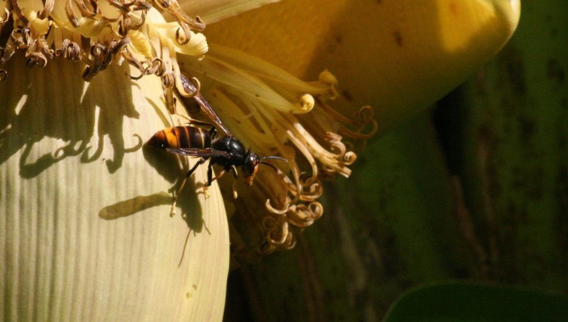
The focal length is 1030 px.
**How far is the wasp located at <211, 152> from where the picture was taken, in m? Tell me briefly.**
Estimated at 0.197 metres.

